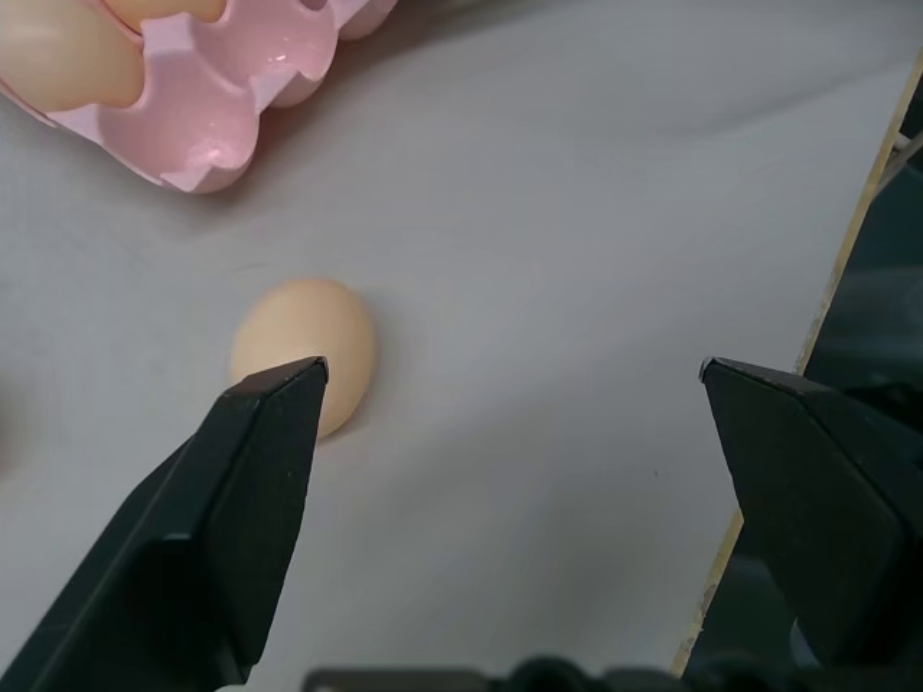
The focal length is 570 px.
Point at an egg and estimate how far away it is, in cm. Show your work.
Pixel: (306, 317)
Edge pixels: (252, 310), (368, 385)
Span in the image = √((368 - 252)² + (385 - 310)²) = 138 px
Actual span ≈ 3.8 cm
Depth = focal length × actual span / span in the image = 570 × 3.8 / 138 = 15.7 cm
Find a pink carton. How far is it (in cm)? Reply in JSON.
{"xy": [212, 75], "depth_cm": 19.3}
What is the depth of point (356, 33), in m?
0.22
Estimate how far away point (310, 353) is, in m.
0.15
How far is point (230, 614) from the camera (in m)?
0.06
